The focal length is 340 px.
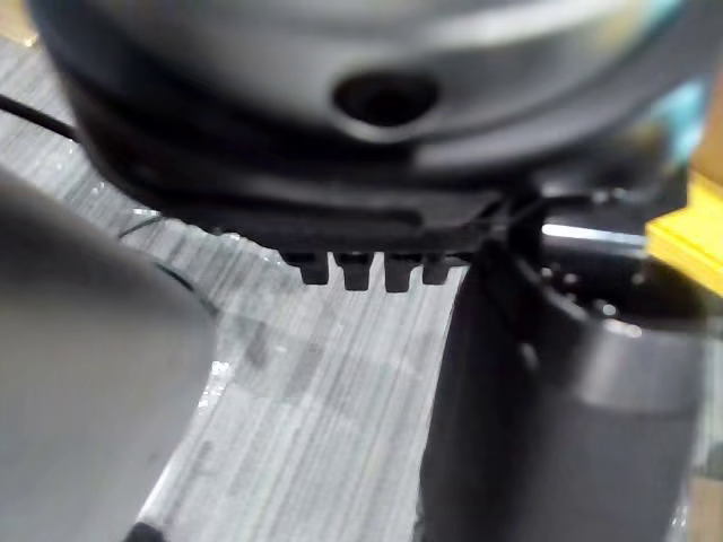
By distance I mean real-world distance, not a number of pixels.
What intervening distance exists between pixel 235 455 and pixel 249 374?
0.421 ft

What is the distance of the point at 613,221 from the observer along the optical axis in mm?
49

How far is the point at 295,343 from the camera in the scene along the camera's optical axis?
24.31 inches

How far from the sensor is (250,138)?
4.8cm

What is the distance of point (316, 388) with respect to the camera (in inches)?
24.08

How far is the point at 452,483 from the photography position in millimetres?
62

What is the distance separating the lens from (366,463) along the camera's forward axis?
59.6 cm

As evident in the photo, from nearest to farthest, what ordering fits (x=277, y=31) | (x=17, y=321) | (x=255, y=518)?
(x=277, y=31)
(x=17, y=321)
(x=255, y=518)

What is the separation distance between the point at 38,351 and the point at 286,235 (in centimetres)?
11.0

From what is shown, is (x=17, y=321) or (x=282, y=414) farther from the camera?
(x=282, y=414)

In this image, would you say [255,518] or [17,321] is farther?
[255,518]

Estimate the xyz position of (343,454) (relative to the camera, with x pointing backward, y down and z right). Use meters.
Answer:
(-0.597, 0.292, -0.058)

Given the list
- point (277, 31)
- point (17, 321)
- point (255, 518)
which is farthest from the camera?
point (255, 518)

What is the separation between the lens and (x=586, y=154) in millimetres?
47

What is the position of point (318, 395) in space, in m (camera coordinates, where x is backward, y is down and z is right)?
(-0.610, 0.193, -0.106)

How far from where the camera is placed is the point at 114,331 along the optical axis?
5.48 inches

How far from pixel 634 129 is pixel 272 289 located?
62.9 cm

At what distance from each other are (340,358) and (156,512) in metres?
0.353

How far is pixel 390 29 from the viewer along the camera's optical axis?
4.0cm

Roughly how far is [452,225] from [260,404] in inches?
23.61

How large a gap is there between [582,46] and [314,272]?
0.089 meters

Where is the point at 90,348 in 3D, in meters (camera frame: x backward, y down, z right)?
(-0.129, 0.023, -0.110)

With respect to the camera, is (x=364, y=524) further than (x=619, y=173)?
Yes
